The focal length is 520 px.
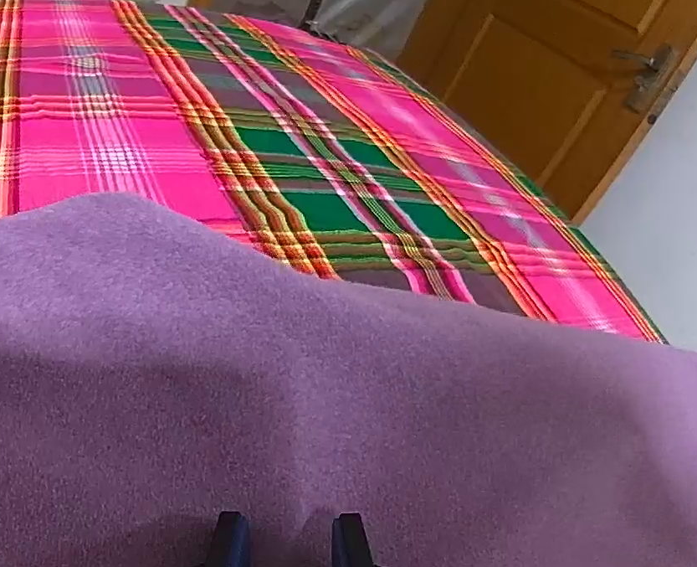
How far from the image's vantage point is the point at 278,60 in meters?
0.469

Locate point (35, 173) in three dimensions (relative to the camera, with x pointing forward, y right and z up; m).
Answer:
(0.202, -0.139, 0.057)

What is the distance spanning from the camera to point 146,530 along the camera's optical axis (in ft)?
0.332

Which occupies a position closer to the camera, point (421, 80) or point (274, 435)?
point (274, 435)

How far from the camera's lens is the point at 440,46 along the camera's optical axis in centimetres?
163.1

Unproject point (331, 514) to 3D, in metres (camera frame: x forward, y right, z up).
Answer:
(0.124, -0.004, -0.059)

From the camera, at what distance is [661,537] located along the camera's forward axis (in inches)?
6.40

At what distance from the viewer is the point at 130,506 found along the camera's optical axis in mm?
103

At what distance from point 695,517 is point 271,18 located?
179.1 cm

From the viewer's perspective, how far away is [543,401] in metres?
0.181

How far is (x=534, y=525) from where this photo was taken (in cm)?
14.5

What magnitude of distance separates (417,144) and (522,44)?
3.732ft

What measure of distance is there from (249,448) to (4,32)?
1.423 ft

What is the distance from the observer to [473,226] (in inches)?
13.10

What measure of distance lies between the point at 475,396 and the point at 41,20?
486 mm

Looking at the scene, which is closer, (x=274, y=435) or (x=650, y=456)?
(x=274, y=435)

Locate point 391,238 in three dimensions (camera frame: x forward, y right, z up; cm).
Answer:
(27.0, 2.2, 2.4)

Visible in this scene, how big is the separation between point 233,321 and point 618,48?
4.101 ft

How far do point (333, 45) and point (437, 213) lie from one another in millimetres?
403

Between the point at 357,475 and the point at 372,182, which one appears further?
the point at 372,182

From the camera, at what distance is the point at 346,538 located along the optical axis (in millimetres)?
98

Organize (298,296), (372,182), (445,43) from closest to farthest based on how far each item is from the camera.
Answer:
(298,296)
(372,182)
(445,43)

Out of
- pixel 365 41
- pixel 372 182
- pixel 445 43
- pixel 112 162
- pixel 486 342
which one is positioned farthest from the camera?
pixel 365 41
